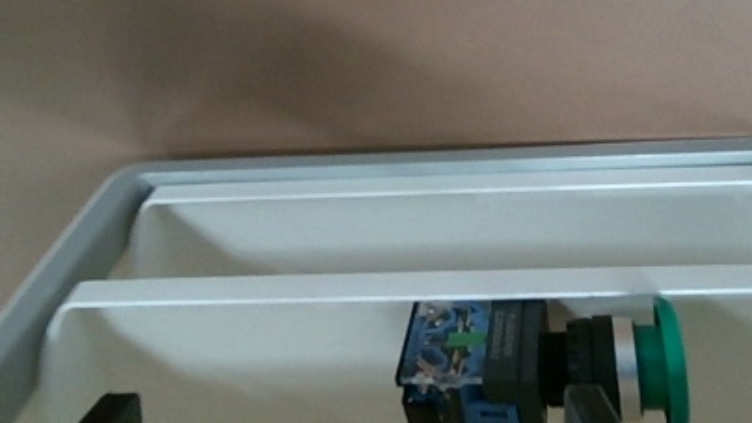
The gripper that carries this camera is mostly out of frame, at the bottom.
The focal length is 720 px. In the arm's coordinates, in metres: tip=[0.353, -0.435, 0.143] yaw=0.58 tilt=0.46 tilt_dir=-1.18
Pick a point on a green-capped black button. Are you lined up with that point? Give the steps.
Green-capped black button: pixel (553, 362)
Where the gripper would land: (406, 102)
Error right in the image ≈ 0.049 m
Error up in the image ≈ -0.020 m
Image right, in the arm's axes = (cos(yaw), sin(yaw)) = (cos(0.58), sin(0.58)) = (0.836, 0.548)
Image up, in the arm's axes = (-sin(yaw), cos(yaw)) = (-0.548, 0.836)
Move = error right × image right + error up × image up = 0.049 × (0.836, 0.548) + (-0.020) × (-0.548, 0.836) = (0.052, 0.010) m
New position = tip + move = (0.353, -0.435) + (0.052, 0.010) = (0.405, -0.425) m
Length of the move = √(0.052² + 0.010²) = 0.053 m
Lined up (within 0.02 m)? 0.053 ≥ 0.02, so no
